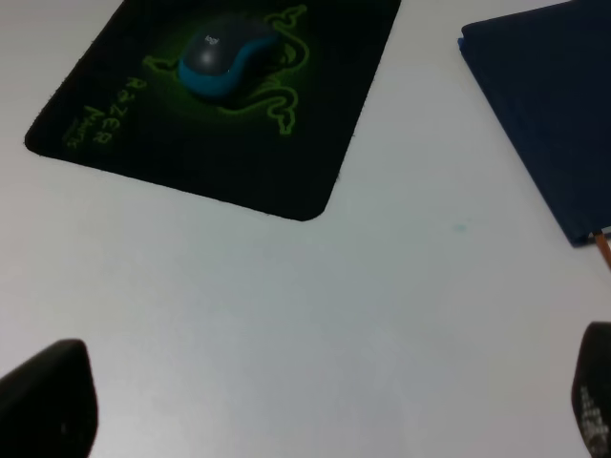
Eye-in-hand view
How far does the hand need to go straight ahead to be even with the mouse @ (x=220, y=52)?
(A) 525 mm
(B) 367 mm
B
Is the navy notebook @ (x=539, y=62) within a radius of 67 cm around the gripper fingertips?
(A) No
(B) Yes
B
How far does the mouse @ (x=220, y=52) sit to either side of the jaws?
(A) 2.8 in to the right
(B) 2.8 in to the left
B
